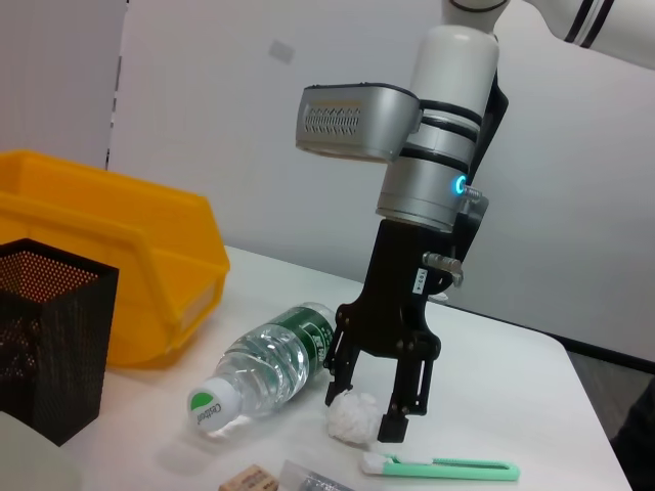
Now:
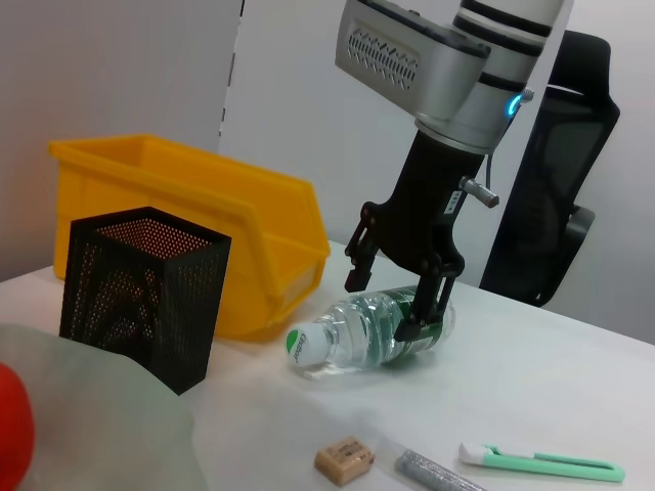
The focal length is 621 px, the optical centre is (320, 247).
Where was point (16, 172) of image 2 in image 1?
out of view
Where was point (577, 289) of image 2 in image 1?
[476, 271]
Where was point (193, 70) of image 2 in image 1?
[76, 76]
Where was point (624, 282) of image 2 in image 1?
[518, 263]
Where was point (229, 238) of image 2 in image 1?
[117, 270]
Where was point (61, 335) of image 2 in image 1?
out of view
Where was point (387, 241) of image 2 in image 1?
moved
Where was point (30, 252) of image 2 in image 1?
out of view
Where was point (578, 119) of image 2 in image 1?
hidden
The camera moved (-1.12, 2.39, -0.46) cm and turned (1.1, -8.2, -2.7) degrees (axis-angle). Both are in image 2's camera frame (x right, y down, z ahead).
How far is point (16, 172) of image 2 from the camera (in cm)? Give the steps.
In image 1: out of view, so can't triangulate
Depth by eye ≈ 55.8 cm
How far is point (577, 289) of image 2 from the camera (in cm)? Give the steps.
In image 1: (476, 271)
Lens distortion: small
With the camera's turn undone = (476, 271) rotated by (-1.1, 8.2, 2.7) degrees = (573, 294)
Parallax in y = 294 - 289 = 5 px, too small to triangulate
Depth by eye ≈ 260.3 cm
